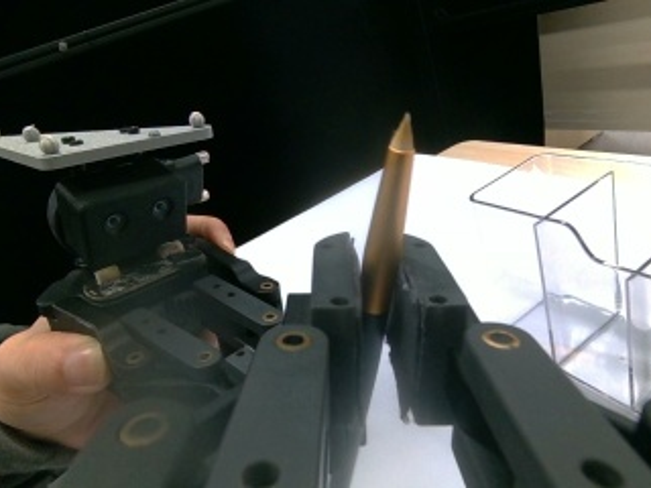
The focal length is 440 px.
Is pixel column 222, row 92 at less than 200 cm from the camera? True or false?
true

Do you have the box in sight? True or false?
true

